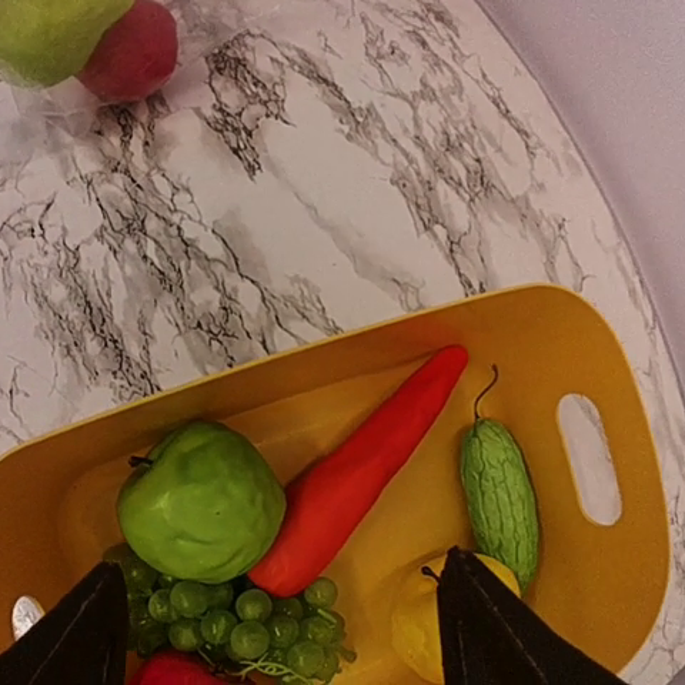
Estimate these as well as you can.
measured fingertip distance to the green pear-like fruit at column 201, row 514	10.4 cm.
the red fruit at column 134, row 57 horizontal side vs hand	Left.
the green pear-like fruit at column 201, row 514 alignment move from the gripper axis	Left 3.0 cm, then down 6.1 cm.
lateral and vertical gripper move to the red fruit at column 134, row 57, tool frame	Left 8.2 cm, then up 12.7 cm.
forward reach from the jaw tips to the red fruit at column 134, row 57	23.9 cm.
